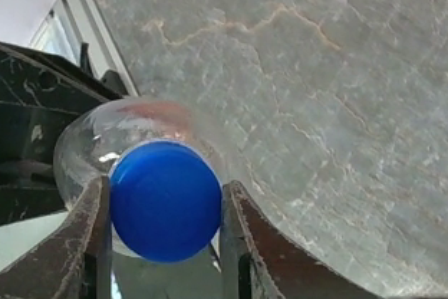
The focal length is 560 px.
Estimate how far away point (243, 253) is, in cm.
9.6
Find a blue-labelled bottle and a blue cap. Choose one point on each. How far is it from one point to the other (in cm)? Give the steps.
Blue-labelled bottle: pixel (165, 158), depth ≈ 14.5 cm
Blue cap: pixel (165, 189), depth ≈ 14.5 cm
Offset across the image ≈ 0.8 cm
Depth offset = 14.5 − 14.5 = 0.0 cm
Total distance = √(offset across the image² + depth offset²) = √(0.8² + 0.0²) = 0.8 cm
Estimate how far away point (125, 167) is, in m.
0.146
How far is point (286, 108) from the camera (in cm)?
44.4
